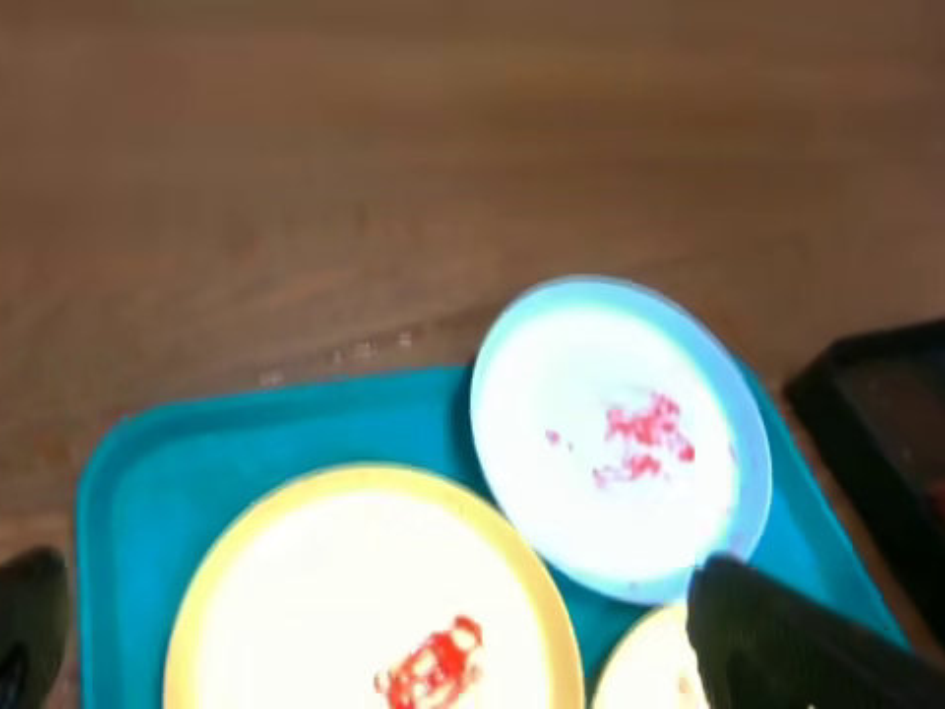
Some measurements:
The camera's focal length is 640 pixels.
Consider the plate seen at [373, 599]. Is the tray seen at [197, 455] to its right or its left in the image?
left
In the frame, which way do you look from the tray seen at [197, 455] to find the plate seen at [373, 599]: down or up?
down
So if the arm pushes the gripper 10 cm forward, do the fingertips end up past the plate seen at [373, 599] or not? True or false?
False
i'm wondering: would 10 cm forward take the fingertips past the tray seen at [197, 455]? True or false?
False
